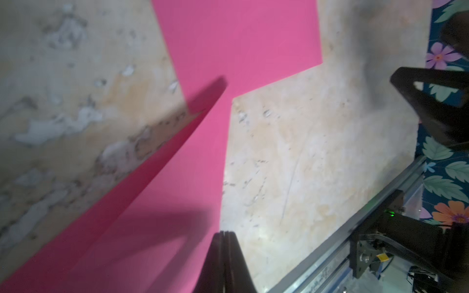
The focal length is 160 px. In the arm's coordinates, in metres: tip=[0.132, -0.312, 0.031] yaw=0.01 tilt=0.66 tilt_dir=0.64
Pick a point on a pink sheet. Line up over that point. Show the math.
Pink sheet: at (202, 157)
Going straight down, the gripper lands at: (210, 222)
Error right in the image ≈ -0.007 m
Error up in the image ≈ 0.044 m
Image right, in the arm's axes = (cos(yaw), sin(yaw)) = (cos(0.01), sin(0.01)) = (1.000, 0.010)
Image up, in the arm's axes = (-sin(yaw), cos(yaw)) = (-0.010, 1.000)
Move = error right * image right + error up * image up = -0.007 * (1.000, 0.010) + 0.044 * (-0.010, 1.000) = (-0.007, 0.044) m
Goal = tip + move = (0.132, -0.312) + (-0.007, 0.044) = (0.125, -0.268) m
Distance to move = sqrt((-0.007)^2 + 0.044^2) = 0.045 m
Already lined up (within 0.02 m)? 0.045 >= 0.02, so no
